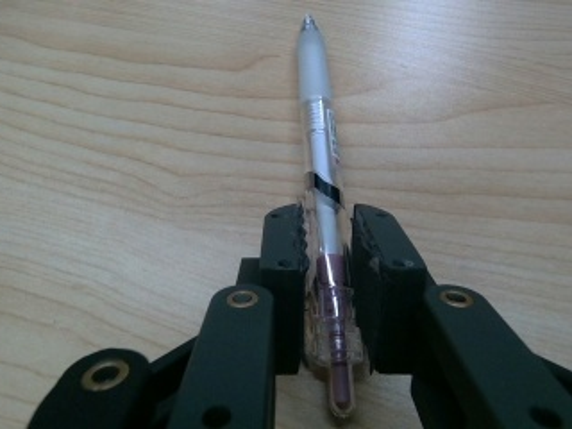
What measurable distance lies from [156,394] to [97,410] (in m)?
0.012

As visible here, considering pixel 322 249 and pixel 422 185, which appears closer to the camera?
pixel 322 249

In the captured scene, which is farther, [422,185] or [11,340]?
[422,185]

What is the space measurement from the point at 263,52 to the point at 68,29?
0.089 m

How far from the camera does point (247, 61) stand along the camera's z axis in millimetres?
159

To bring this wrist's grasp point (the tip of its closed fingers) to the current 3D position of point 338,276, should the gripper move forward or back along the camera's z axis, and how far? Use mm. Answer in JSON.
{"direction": "back", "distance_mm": 27}

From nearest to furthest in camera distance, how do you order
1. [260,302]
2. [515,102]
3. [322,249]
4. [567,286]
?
[260,302]
[322,249]
[567,286]
[515,102]

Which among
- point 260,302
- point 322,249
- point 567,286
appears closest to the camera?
point 260,302

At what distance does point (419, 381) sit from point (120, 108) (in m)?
0.136

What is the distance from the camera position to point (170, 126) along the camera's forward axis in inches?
5.61

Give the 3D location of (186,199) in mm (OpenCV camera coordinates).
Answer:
(-32, -5, 126)

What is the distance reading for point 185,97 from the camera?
15.0cm

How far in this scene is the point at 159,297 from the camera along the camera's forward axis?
11.0 centimetres

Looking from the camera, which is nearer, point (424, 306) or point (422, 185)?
point (424, 306)

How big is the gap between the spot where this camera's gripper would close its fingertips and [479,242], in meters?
0.048

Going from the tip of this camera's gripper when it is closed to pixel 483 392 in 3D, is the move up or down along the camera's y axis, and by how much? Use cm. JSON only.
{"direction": "down", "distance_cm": 1.6}

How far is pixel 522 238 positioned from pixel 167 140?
122mm

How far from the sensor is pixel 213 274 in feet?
0.371

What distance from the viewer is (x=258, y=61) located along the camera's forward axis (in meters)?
0.159

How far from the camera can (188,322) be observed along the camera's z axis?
0.106 m

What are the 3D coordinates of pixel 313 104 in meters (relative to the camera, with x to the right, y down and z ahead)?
(0.009, -0.034, 0.120)

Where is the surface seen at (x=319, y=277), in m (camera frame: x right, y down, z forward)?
(0.007, 0.014, 0.085)

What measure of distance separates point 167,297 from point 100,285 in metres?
0.020

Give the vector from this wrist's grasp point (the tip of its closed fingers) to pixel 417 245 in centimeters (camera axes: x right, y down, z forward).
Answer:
(2.8, 0.3, 0.4)

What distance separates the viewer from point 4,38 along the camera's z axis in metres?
0.171

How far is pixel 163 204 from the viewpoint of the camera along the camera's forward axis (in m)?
0.126

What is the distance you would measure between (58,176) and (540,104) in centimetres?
17.6
